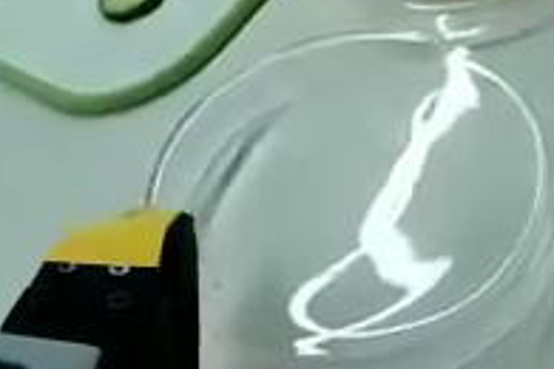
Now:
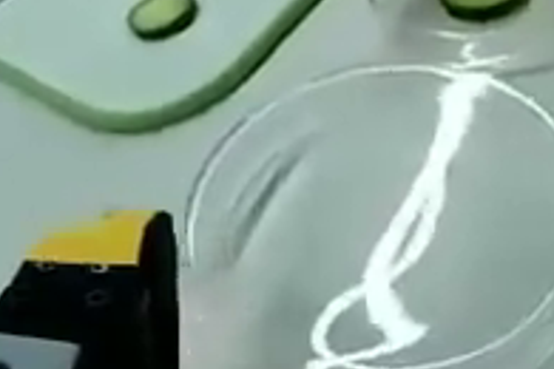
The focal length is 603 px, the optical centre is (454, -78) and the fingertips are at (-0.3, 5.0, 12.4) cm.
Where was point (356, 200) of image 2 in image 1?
[325, 170]
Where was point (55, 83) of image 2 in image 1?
[31, 70]
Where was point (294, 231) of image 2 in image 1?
[262, 203]
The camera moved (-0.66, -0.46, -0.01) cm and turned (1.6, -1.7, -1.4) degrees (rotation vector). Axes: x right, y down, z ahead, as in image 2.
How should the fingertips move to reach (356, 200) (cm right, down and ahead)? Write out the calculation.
Match in image 1: (325, 170)
Lens distortion: too large to triangulate
Estimated depth ≈ 15.3 cm
Right of the camera ≈ -2.7 cm
Down from the camera ≈ 7.7 cm
Offset = (right, down, depth) − fingertips = (-2.7, 7.7, 15.3) − (-0.3, 5.0, 12.4) = (-2.4, 2.7, 2.9) cm
If I closed now, would that point be between the fingertips? no
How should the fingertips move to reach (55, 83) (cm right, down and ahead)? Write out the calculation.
Match in image 1: (31, 70)
Lens distortion: too large to triangulate
Estimated depth ≈ 20.2 cm
Right of the camera ≈ -16.4 cm
Down from the camera ≈ 6.6 cm
Offset = (right, down, depth) − fingertips = (-16.4, 6.6, 20.2) − (-0.3, 5.0, 12.4) = (-16.1, 1.6, 7.8) cm
If I closed now, would that point be between the fingertips? no
